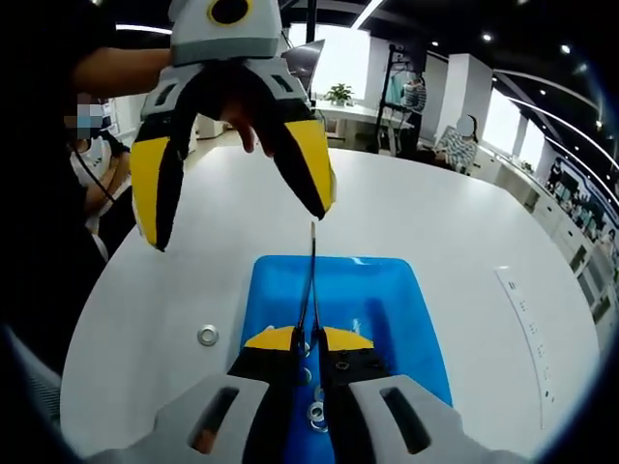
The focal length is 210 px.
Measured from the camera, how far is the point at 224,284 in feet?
0.61

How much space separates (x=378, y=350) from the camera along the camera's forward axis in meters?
0.14

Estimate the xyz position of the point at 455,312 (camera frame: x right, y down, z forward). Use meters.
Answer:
(0.159, 0.084, 0.172)

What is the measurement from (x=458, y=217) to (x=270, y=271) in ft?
1.22

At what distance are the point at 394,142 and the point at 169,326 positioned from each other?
226.7 centimetres

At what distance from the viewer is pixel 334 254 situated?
0.755 ft

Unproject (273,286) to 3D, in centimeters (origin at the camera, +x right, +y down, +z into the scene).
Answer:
(-3.0, 4.1, 16.0)

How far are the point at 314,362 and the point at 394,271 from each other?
9.7 centimetres

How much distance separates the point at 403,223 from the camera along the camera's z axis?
0.949 ft

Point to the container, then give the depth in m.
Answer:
(396,309), 0.153 m

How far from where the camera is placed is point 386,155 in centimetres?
200.3

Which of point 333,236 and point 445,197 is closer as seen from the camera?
point 333,236

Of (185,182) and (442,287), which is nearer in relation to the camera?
(442,287)

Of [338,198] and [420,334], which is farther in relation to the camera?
[338,198]

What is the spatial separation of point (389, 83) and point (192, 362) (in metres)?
1.91

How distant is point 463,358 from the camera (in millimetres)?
130

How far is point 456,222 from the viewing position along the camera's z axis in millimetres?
311

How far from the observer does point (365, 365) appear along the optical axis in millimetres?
67
